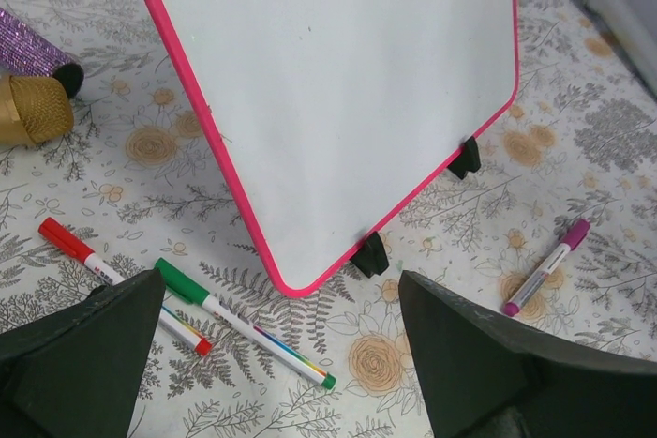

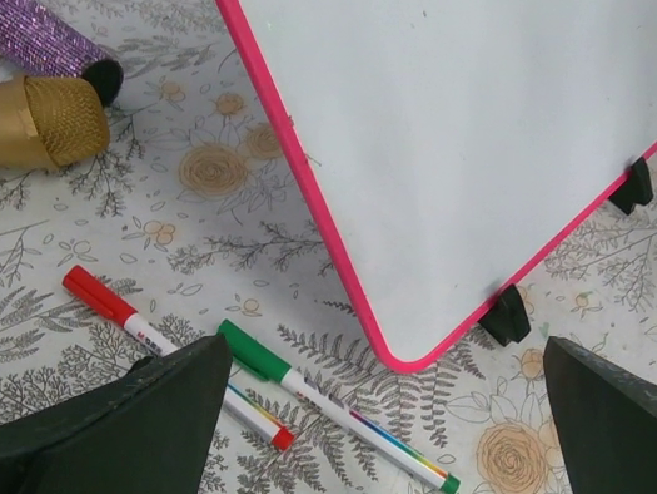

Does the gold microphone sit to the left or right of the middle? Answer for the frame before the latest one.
left
